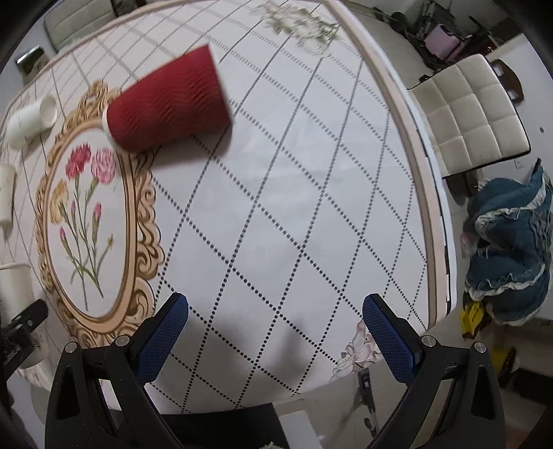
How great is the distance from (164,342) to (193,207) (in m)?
0.134

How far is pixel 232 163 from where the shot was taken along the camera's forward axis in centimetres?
19.5

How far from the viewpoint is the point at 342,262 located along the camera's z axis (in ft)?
0.689

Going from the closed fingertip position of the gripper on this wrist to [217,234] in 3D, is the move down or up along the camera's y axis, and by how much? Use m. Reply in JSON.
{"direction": "up", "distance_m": 0.037}

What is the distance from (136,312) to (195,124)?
18.6 cm

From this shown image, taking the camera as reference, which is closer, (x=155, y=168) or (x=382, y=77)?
(x=155, y=168)

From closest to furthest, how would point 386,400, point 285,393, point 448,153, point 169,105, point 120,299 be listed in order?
point 169,105 < point 120,299 < point 285,393 < point 448,153 < point 386,400

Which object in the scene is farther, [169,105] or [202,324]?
[202,324]

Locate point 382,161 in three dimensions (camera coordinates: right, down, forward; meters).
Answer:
(0.129, -0.088, 0.224)

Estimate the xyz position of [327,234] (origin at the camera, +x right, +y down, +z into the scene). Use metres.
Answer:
(0.052, 0.000, 0.208)

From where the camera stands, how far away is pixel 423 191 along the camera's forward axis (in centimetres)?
23.5

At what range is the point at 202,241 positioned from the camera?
187mm

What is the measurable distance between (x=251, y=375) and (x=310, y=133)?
0.871 feet

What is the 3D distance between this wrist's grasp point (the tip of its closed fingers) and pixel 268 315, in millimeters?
78

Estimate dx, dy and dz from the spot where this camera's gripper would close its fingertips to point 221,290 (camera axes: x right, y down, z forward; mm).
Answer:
(-51, 15, 59)

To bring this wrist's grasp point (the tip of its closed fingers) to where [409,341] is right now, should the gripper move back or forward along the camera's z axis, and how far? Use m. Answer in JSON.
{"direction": "back", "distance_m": 0.065}

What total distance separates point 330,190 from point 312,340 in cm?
15.7

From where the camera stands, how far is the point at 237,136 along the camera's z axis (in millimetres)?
197

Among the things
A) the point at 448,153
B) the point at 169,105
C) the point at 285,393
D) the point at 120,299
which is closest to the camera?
the point at 169,105

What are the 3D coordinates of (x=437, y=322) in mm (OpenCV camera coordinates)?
(248, 134, 235)

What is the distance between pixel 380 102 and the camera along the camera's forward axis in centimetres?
23.1

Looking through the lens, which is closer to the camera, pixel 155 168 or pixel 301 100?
pixel 155 168

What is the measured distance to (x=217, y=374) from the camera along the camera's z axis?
0.183 m

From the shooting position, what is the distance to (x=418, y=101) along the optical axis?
0.605 m

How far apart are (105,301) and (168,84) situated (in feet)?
0.706

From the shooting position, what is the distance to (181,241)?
18.4cm

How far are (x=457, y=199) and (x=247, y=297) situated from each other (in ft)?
5.765
